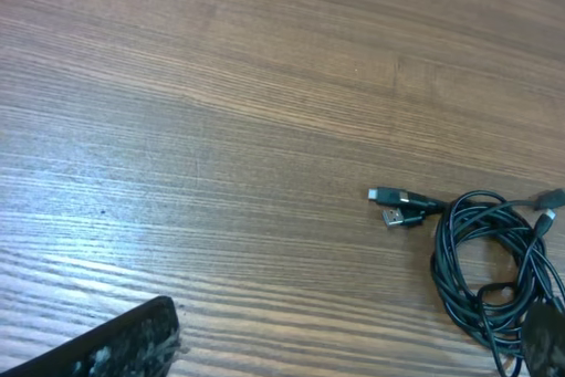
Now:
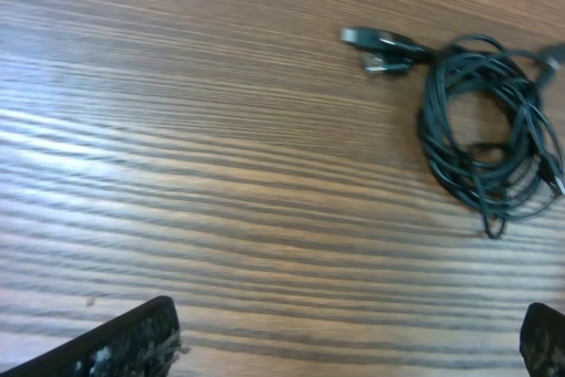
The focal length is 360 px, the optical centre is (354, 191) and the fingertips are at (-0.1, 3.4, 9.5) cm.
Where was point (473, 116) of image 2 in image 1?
[482, 258]
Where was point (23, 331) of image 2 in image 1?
out of view
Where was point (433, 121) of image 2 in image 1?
[446, 267]
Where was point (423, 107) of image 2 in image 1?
[437, 253]
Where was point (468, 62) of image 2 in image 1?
[474, 212]
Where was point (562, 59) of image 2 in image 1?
[558, 205]
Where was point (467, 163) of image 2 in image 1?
[477, 307]
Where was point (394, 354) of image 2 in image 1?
out of view
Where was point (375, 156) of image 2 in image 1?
[395, 298]
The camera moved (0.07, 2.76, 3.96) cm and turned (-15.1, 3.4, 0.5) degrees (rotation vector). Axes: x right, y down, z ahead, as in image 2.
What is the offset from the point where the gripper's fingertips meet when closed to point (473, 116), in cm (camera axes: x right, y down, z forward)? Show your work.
Same point in image 1: (482, 258)
Lens distortion: small
With the camera's turn undone = (482, 258) rotated by (15.1, -3.4, -0.5) degrees = (457, 161)
Parallax in y = 161 - 116 = 45 px
Pixels from centre = 161 - 191 = -30 px
Depth = (focal length * move down - pixels from centre * move ahead) / parallax = (360 * 2.76 - (-30) * 3.96) / 45 = (993.6 - (-118.8)) / 45 = 1112.4 / 45 = 24.7 cm
Right of the camera = (x - centre x) * depth / focal length = (473 - 354) * 24.7 / 360 = 8.2 cm
Down from the camera = (y - centre y) * depth / focal length = (116 - 191) * 24.7 / 360 = -5.1 cm
From the fingertips = (right, down, depth) - fingertips = (8.2, -5.1, 24.7) - (-0.1, 3.4, 9.5) = (8.3, -8.5, 15.2) cm
Between the fingers? no
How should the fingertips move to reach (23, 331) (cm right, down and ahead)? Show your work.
Same point in image 1: out of view, so can't triangulate
Estimated depth ~ 16.0 cm
Right of the camera ~ -14.9 cm
Down from the camera ~ 6.3 cm
From the fingertips = (right, down, depth) - fingertips = (-14.9, 6.3, 16.0) - (-0.1, 3.4, 9.5) = (-14.8, 2.9, 6.5) cm
Between the fingers? no
